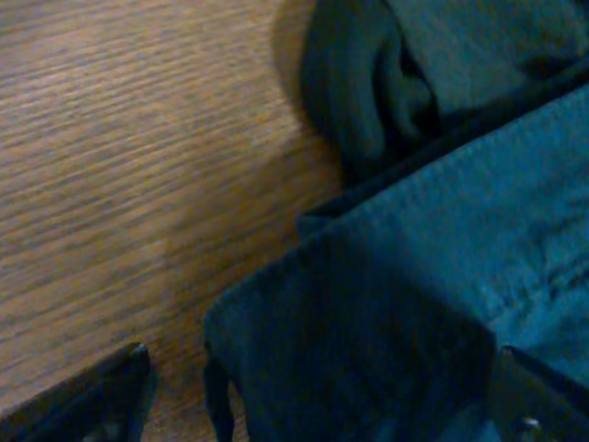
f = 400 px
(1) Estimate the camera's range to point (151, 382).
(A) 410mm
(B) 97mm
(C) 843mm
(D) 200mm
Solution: B
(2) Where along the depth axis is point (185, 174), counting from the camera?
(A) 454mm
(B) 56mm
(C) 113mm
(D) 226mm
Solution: C
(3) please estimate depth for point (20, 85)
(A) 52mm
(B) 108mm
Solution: B
